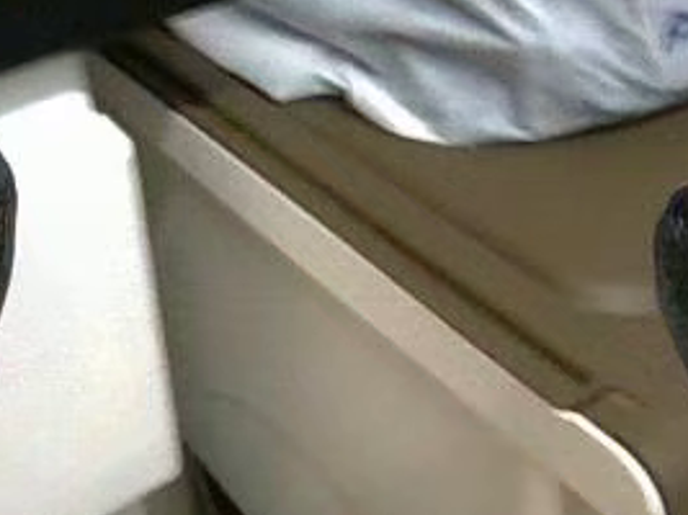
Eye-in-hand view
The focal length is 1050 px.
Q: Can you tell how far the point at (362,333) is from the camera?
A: Close to 0.331 m.
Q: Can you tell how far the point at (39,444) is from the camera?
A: Close to 0.371 m.
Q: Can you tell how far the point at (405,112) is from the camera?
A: Close to 0.391 m.
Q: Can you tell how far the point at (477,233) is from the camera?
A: Close to 0.344 m.
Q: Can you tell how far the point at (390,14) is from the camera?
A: Close to 0.372 m.
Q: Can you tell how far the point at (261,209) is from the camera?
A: Close to 0.355 m.
